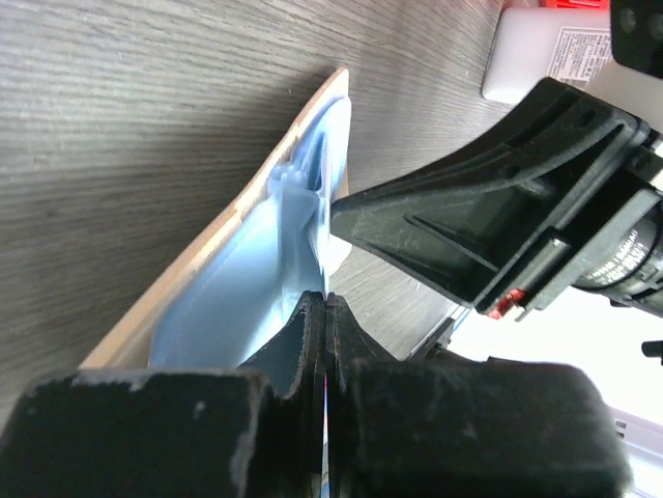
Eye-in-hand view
The surface at (548,80) is at a depth of 18.2 cm.
Judging by eye, the surface at (79,359) is 11.6 cm from the camera.
Going straight from the surface at (79,359) to the surface at (548,80) covers 21.2 cm.
The range from the camera to the surface at (293,293) is 15.3 cm.
Measured from the camera, the surface at (357,227) is 18.2 cm away.
The distance from the surface at (460,175) to the surface at (367,244) is 5.0 cm.
The surface at (367,244) has a depth from the camera of 18.7 cm.
